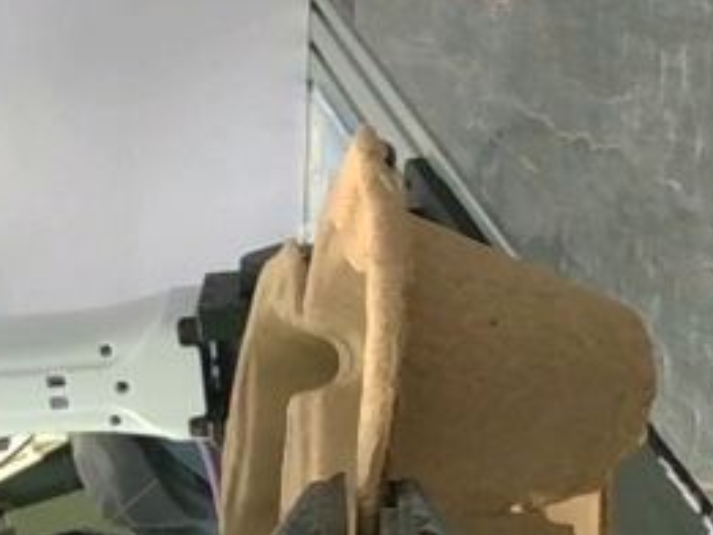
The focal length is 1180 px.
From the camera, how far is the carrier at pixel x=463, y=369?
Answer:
6.3 in
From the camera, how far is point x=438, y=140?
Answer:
25.3 in
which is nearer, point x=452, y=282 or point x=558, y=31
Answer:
point x=452, y=282
